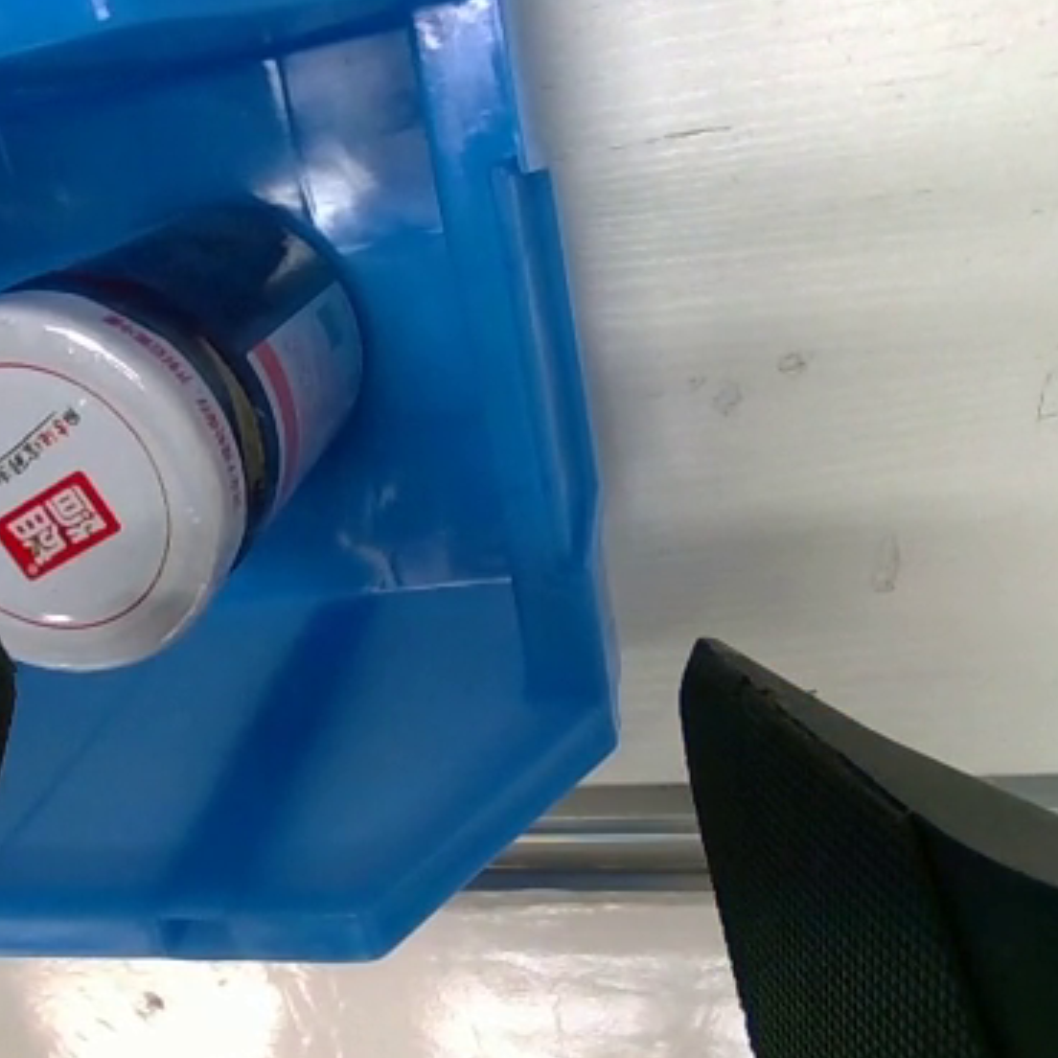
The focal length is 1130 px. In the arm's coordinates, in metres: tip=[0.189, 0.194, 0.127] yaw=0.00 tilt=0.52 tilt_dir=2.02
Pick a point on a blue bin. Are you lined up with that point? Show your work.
Blue bin: pixel (280, 789)
Where the gripper would land: (489, 409)
Error right in the image: about -0.026 m
Error up in the image: about -0.055 m
Image right, in the arm's axes = (cos(yaw), sin(yaw)) = (cos(0.00), sin(0.00)) = (1.000, 0.000)
Image up, in the arm's axes = (-sin(yaw), cos(yaw)) = (0.000, 1.000)
Move = error right * image right + error up * image up = -0.026 * (1.000, 0.000) + (-0.055) * (0.000, 1.000) = (-0.026, -0.055) m
New position = tip + move = (0.189, 0.194) + (-0.026, -0.055) = (0.163, 0.139) m
Length of the move = sqrt((-0.026)^2 + (-0.055)^2) = 0.061 m
Lined up (within 0.02 m)? 0.061 >= 0.02, so no
